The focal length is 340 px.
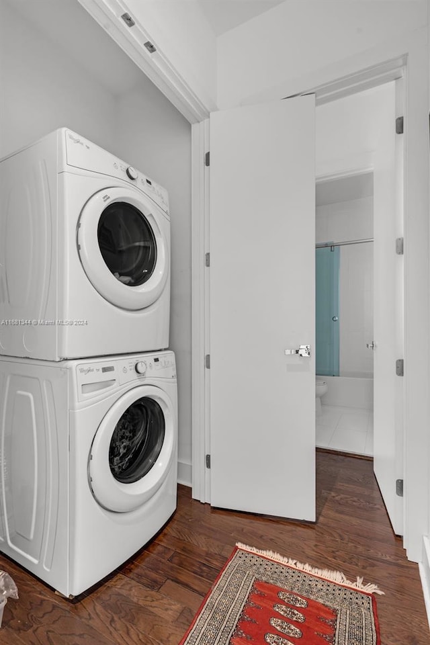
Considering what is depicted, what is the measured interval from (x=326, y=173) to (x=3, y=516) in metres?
2.97

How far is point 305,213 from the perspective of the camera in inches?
66.5

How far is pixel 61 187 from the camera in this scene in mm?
1229

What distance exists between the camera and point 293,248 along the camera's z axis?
1.71 m

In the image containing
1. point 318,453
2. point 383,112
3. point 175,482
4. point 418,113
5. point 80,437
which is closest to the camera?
point 80,437

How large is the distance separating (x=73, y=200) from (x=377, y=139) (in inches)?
81.4

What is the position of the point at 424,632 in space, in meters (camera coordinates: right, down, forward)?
(0.68, 1.01, 1.10)

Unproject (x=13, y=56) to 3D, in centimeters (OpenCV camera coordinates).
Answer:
(-106, -140, 178)

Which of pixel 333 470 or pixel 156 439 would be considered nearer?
pixel 156 439

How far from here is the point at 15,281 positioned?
141cm

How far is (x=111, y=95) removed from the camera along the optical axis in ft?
7.87

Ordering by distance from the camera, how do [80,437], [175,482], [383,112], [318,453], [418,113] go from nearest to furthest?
1. [80,437]
2. [418,113]
3. [175,482]
4. [383,112]
5. [318,453]

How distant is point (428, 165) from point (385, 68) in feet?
1.78

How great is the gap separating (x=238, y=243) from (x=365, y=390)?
268cm

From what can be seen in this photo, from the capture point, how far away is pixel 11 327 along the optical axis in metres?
1.42

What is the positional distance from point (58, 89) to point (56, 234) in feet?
4.52

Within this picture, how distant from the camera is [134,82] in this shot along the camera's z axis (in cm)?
229

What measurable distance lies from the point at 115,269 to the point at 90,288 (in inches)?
9.6

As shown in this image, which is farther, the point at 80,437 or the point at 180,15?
the point at 180,15

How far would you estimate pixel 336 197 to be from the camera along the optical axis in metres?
3.46

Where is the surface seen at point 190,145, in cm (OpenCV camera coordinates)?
(-15, -109, 208)

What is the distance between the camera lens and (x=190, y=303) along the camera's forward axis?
2107 millimetres

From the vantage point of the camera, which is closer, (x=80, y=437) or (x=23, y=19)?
(x=80, y=437)
